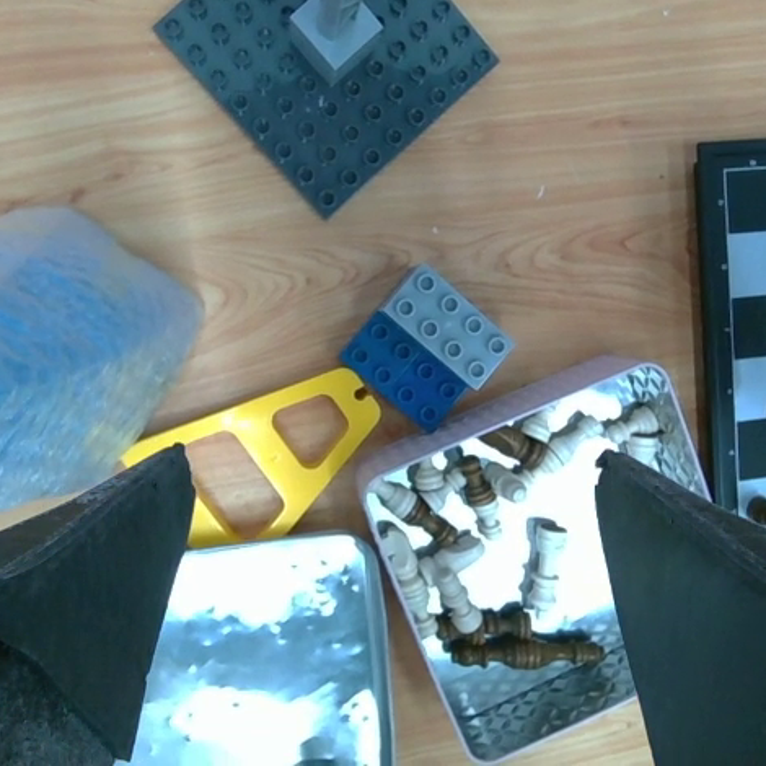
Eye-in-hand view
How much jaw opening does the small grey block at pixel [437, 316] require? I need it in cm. 3.1 cm
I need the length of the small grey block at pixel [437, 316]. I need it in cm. 6.4 cm
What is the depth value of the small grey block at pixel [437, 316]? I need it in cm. 35.4 cm
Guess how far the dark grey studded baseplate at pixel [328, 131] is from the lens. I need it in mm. 368 mm
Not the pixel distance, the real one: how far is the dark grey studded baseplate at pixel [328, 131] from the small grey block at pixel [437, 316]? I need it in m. 0.114 m
